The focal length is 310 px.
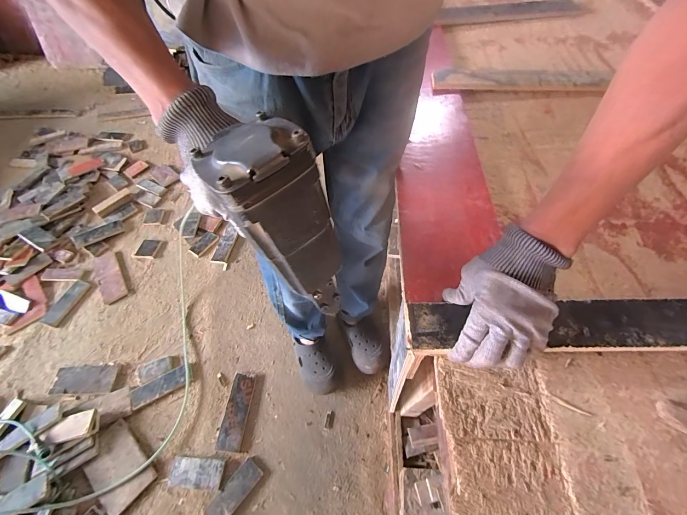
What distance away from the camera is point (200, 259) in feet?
4.240

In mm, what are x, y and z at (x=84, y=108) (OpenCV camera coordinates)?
(-1742, -1005, 2099)

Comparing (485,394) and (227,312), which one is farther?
(227,312)

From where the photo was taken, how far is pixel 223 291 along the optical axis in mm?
1199

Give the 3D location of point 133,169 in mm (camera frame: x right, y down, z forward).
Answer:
(-1105, -466, 1644)

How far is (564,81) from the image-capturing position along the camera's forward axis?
2.212 feet

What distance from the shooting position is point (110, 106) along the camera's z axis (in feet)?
6.849

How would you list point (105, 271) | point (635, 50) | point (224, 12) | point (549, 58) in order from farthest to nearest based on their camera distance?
point (105, 271) → point (549, 58) → point (224, 12) → point (635, 50)

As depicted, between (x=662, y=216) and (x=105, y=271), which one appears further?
(x=105, y=271)

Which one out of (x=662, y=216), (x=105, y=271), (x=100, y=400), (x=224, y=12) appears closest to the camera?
(x=224, y=12)

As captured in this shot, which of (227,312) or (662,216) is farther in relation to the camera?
(227,312)

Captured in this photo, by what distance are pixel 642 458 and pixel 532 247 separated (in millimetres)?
245

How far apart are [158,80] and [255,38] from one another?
124 millimetres

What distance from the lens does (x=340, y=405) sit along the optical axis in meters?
0.950

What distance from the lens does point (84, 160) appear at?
170.2 centimetres

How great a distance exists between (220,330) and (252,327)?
114mm

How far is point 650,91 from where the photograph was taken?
246 millimetres

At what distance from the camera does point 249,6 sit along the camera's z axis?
0.310 m

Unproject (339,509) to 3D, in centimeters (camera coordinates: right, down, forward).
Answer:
(-0.9, 65.5, 81.2)

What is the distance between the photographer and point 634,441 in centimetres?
33.1

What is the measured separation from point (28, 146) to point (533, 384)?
2627 millimetres

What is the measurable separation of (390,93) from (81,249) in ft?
4.878

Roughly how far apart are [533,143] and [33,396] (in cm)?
156.3
